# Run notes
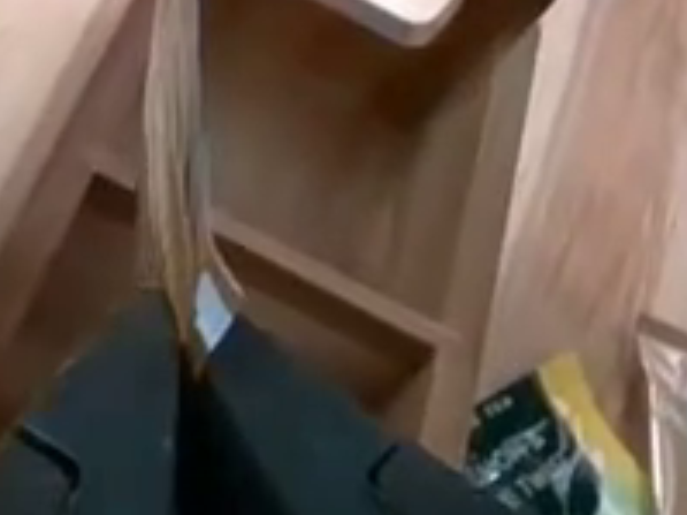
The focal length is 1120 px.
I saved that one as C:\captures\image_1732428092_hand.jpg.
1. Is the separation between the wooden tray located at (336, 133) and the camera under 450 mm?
Yep.
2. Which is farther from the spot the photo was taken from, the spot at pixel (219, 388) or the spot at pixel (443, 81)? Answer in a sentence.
Of the spot at pixel (219, 388) and the spot at pixel (443, 81), the more distant from the viewpoint is the spot at pixel (443, 81).
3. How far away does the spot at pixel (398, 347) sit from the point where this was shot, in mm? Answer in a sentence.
The range from the camera to the spot at pixel (398, 347) is 193 mm.
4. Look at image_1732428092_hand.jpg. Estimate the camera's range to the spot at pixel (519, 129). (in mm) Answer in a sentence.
In camera coordinates, the spot at pixel (519, 129) has a depth of 227 mm.
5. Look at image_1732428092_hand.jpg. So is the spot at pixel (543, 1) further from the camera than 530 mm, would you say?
Nope.
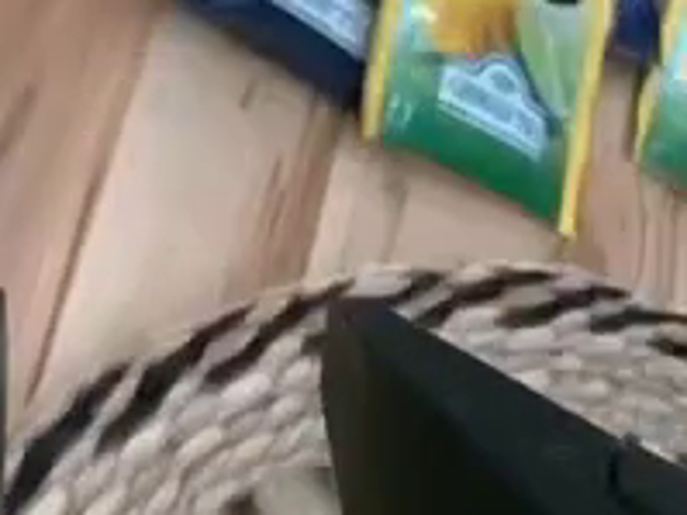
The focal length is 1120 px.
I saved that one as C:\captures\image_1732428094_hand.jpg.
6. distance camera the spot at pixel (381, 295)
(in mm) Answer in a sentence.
Seen from the camera, the spot at pixel (381, 295) lies at a depth of 209 mm.
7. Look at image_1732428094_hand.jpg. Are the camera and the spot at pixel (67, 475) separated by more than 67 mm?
Yep.
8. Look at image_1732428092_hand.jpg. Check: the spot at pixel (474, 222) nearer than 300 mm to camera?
Yep.
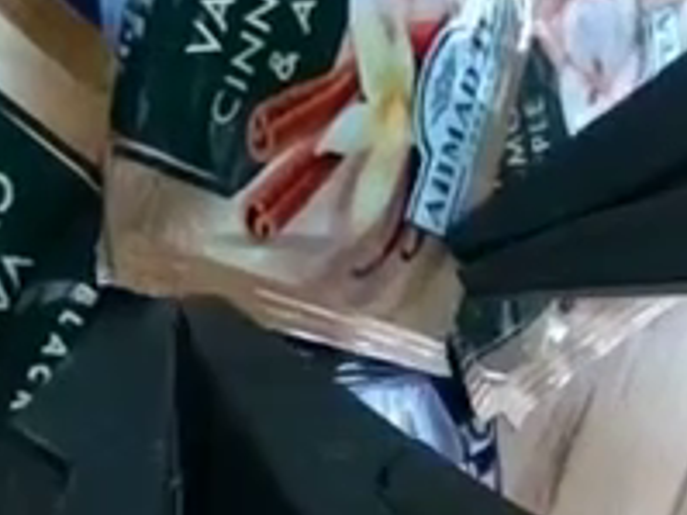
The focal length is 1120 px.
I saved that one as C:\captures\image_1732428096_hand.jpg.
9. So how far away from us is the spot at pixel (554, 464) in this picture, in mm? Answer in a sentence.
Looking through the camera, the spot at pixel (554, 464) is about 186 mm away.
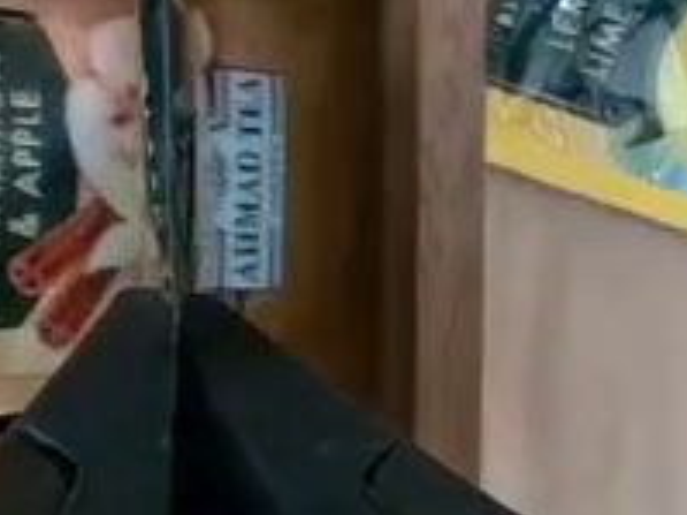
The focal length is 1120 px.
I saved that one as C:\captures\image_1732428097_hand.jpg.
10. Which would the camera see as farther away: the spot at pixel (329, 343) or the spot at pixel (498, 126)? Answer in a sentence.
Of the spot at pixel (329, 343) and the spot at pixel (498, 126), the one with the larger depth is the spot at pixel (498, 126).
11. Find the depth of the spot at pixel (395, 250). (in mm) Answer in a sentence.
Seen from the camera, the spot at pixel (395, 250) lies at a depth of 152 mm.
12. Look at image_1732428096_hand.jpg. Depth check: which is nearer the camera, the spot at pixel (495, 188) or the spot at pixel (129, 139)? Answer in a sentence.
Of the spot at pixel (495, 188) and the spot at pixel (129, 139), the lower depth value goes to the spot at pixel (129, 139).
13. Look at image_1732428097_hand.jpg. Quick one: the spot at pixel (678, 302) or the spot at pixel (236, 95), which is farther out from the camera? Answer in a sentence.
Measured from the camera, the farther of the spot at pixel (236, 95) and the spot at pixel (678, 302) is the spot at pixel (678, 302).
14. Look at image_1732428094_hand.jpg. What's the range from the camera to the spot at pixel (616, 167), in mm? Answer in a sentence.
Along the camera's viewing axis, the spot at pixel (616, 167) is 272 mm out.
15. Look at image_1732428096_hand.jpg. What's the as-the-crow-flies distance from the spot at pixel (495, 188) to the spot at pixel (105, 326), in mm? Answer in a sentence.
The Euclidean distance from the spot at pixel (495, 188) to the spot at pixel (105, 326) measures 66 mm.
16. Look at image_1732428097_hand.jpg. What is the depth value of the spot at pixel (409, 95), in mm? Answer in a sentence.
The spot at pixel (409, 95) sits 147 mm from the camera.
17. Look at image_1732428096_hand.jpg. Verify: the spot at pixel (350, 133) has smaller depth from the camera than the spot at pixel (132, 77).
Nope.
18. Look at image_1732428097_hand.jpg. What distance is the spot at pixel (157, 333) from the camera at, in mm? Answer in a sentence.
The distance from the camera to the spot at pixel (157, 333) is 93 mm.
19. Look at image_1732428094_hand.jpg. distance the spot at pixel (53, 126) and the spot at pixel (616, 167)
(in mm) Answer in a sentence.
The spot at pixel (53, 126) and the spot at pixel (616, 167) sit about 140 mm from each other.
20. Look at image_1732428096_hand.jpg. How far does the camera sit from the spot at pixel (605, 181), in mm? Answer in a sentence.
The spot at pixel (605, 181) is at a depth of 133 mm.
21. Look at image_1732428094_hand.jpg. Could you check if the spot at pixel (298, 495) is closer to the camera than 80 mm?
Nope.
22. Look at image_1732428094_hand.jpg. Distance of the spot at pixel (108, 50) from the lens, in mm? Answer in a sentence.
Along the camera's viewing axis, the spot at pixel (108, 50) is 195 mm out.
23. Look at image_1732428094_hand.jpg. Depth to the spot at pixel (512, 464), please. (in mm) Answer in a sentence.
Relative to the camera, the spot at pixel (512, 464) sits at a depth of 76 mm.
